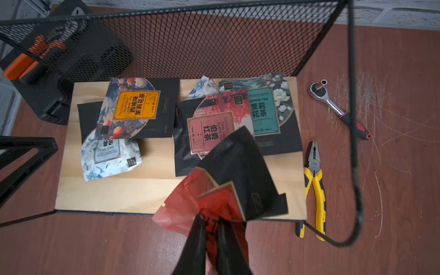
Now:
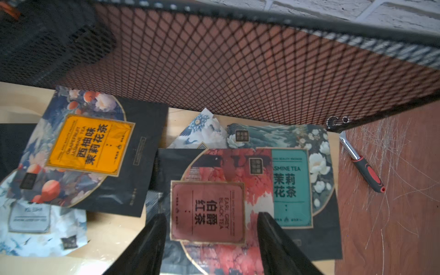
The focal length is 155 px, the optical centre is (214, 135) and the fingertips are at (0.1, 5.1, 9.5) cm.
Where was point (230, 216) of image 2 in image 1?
[226, 132]
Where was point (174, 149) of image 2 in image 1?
[186, 100]
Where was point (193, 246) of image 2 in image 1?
[205, 154]
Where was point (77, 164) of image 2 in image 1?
[130, 116]
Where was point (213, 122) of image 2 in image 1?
[209, 82]
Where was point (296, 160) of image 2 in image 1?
[265, 94]
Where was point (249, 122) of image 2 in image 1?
[233, 79]
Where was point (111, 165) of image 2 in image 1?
[150, 113]
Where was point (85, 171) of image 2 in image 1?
[136, 118]
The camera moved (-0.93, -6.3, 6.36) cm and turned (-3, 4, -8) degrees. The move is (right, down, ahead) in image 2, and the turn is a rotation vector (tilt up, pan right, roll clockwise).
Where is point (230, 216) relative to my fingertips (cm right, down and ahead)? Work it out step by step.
Same point in image 1: (226, 132)
Lens distortion: small
With the camera's turn undone = (226, 132) rotated by (3, -4, 8) degrees = (216, 125)
Parallax in y = 125 − 216 = -91 px
Pixels from centre = 125 − 135 = -10 px
Depth = (focal length × move down − pixels from centre × move ahead) / parallax = (155 × (-6.3) − (-10) × 6.36) / (-91) = (-976.5 − (-63.6)) / (-91) = -912.9 / (-91) = 10.0 cm
Right of the camera ≈ 1.1 cm
Down from the camera ≈ 4.9 cm
From the fingertips = (right, down, depth) − fingertips = (1.1, 4.9, 10.0) − (0.1, 5.1, 9.5) = (1.0, -0.2, 0.5) cm
Between the fingers? maybe
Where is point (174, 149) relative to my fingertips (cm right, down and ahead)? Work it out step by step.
Same point in image 1: (186, 100)
Lens distortion: small, but non-square pixels can throw off triangulation
Estimated depth ≈ 11.9 cm
Right of the camera = (x − centre x) × depth / focal length = (174 − 214) × 11.9 / 155 = -3.1 cm
Down from the camera = (y − centre y) × depth / focal length = (149 − 135) × 11.9 / 155 = 1.1 cm
From the fingertips = (right, down, depth) − fingertips = (-3.1, 1.1, 11.9) − (0.1, 5.1, 9.5) = (-3.2, -4.0, 2.4) cm
Between the fingers? no
